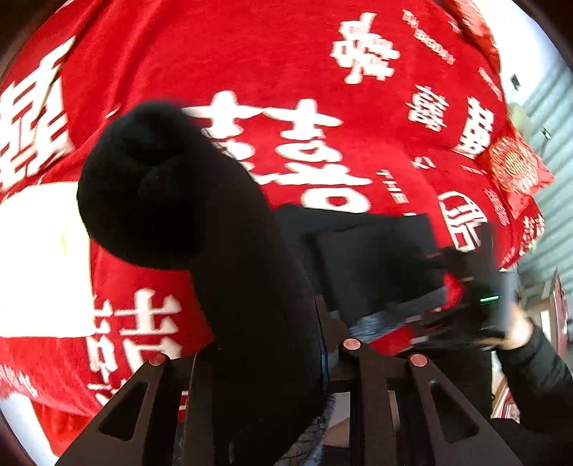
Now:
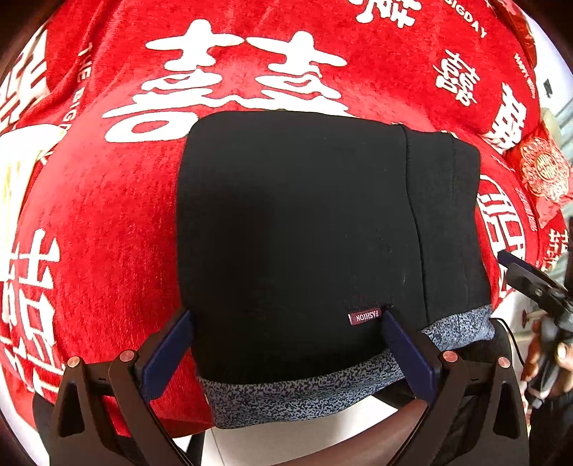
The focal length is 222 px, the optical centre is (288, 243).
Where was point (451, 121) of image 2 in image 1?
[424, 145]
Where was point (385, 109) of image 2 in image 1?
[372, 158]
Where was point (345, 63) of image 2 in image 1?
[340, 122]
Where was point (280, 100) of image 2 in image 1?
[304, 173]
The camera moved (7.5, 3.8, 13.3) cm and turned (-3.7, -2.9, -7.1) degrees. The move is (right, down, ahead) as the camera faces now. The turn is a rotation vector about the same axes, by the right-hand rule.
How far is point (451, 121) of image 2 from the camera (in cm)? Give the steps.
Same point in image 1: (424, 145)
Lens distortion: too large to triangulate
Depth ≈ 44.5 cm
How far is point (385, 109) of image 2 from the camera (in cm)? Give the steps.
Same point in image 1: (372, 158)
Lens distortion: too large to triangulate
Depth ≈ 31.8 cm
